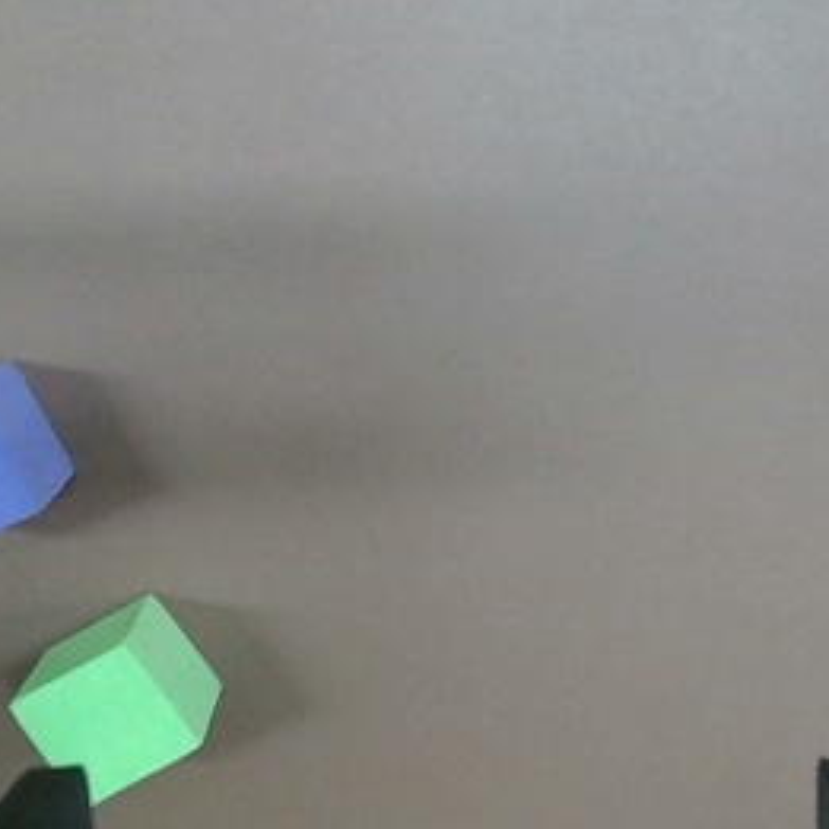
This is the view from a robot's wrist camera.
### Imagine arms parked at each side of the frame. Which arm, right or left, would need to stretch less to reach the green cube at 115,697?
Left.

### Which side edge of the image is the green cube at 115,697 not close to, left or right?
Right.

